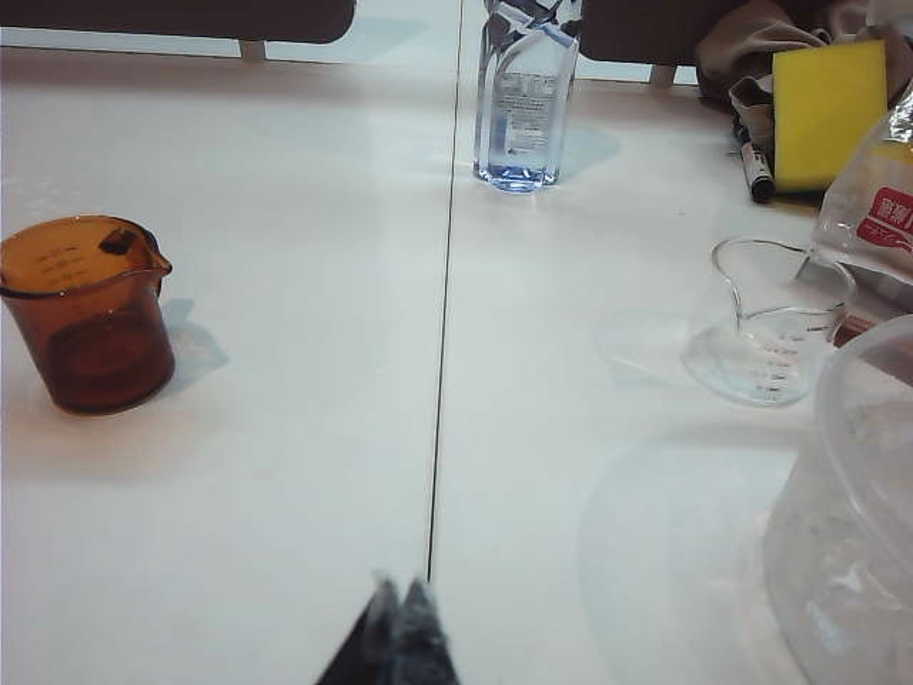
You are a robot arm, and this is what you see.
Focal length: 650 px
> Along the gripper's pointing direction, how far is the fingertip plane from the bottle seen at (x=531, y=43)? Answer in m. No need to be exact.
Approximately 0.36m.
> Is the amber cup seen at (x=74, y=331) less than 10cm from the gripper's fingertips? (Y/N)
N
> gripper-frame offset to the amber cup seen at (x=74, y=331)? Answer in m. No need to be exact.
Left 0.14m, down 0.04m, forward 0.14m.
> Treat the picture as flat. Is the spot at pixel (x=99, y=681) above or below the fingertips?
Below.
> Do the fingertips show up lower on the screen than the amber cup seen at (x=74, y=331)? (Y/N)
Y.
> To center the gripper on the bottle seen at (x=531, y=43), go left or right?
Right!
